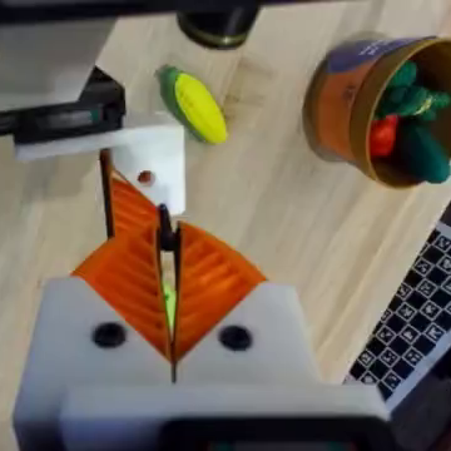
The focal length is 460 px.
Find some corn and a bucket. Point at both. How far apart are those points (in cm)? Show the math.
Corn: pixel (192, 105), depth ≈ 40.5 cm
Bucket: pixel (341, 87), depth ≈ 43.1 cm
Difference in the image plane ≈ 14.4 cm
Depth difference = 43.1 - 40.5 = 2.6 cm
Total distance = √(difference in the image plane² + depth difference²) = √(14.4² + 2.6²) = 14.6 cm
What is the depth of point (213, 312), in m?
0.16
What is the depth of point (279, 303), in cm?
15.9
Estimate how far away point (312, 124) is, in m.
0.49
